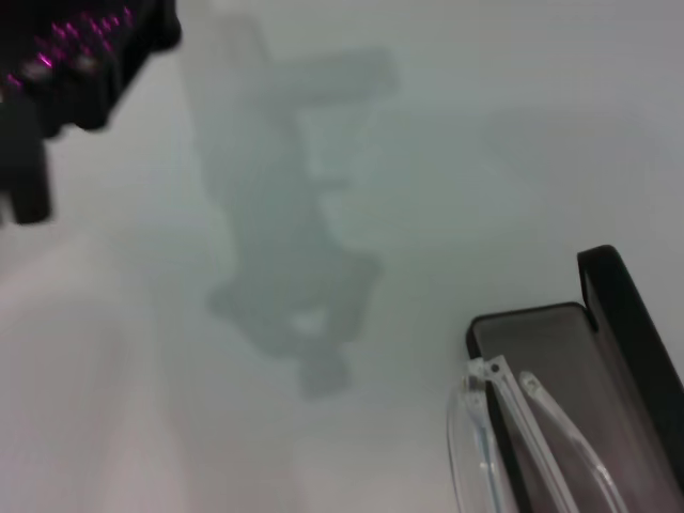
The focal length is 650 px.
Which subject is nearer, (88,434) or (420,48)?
(88,434)

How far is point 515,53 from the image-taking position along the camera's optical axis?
49.1 cm

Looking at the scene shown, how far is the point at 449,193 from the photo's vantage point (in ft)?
1.36

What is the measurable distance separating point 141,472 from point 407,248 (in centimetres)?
18.9

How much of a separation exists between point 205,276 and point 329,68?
19.2 centimetres

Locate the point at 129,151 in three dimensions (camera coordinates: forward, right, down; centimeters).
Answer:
(41.5, -14.0, -6.8)

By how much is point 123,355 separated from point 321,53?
262 mm

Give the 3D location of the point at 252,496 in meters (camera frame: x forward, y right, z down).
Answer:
(0.307, -0.045, 0.112)

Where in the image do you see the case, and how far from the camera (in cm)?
[566,358], 34.1 cm

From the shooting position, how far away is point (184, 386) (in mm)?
332

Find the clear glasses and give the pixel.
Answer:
(529, 426)

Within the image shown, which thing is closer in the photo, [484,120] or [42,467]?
[42,467]

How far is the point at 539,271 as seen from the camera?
0.38 metres

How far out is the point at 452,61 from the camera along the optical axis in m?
0.48

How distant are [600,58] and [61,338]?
0.42 metres

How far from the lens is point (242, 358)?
341mm

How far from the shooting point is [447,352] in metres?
0.35

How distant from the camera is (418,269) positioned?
380 mm
